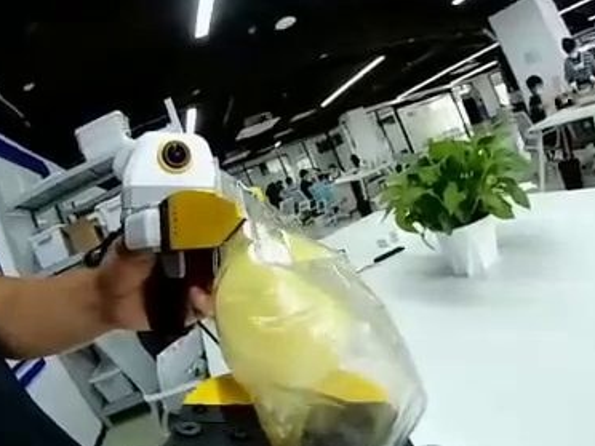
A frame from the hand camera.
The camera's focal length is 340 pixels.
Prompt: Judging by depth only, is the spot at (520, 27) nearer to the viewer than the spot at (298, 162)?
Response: Yep

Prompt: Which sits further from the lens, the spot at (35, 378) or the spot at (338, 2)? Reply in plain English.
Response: The spot at (338, 2) lies farther out.

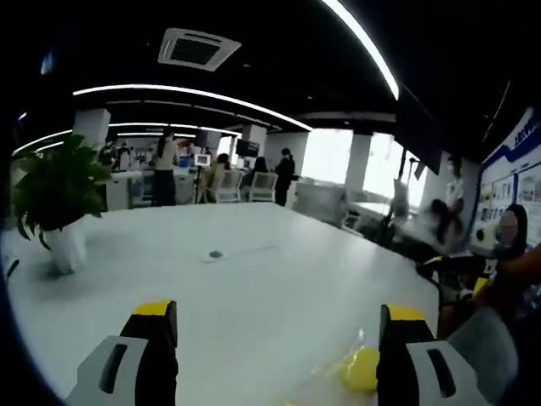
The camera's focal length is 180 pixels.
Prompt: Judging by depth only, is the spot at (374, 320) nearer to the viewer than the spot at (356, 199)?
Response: Yep

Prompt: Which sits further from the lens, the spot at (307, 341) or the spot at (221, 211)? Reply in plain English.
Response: The spot at (221, 211) lies farther out.

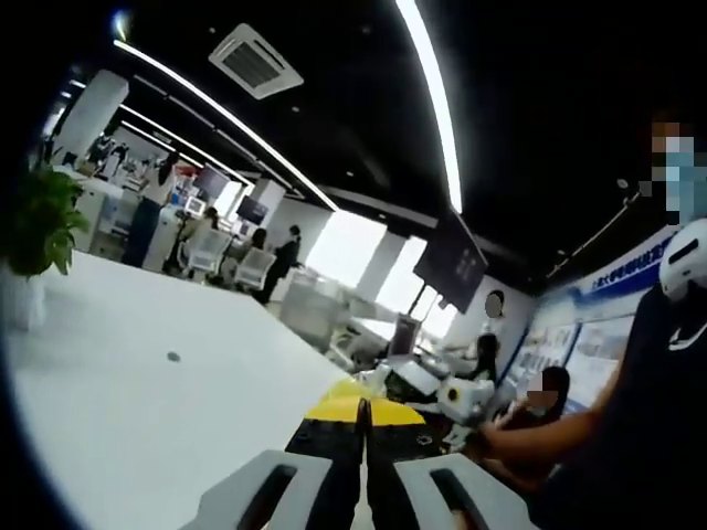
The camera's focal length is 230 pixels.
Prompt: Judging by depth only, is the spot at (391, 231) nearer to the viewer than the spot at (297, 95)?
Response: Nope

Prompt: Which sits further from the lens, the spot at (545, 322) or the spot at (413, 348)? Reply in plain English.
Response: The spot at (545, 322) lies farther out.

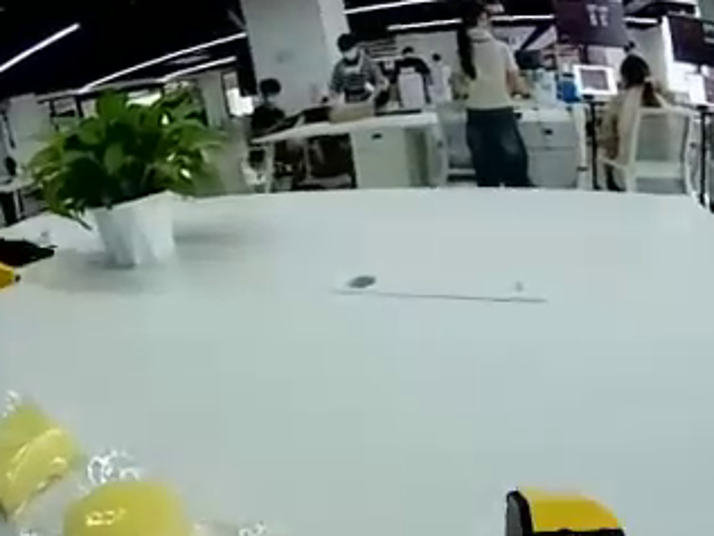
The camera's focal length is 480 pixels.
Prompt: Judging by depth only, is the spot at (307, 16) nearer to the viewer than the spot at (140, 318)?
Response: Nope

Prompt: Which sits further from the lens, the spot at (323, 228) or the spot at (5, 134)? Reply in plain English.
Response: The spot at (5, 134) lies farther out.

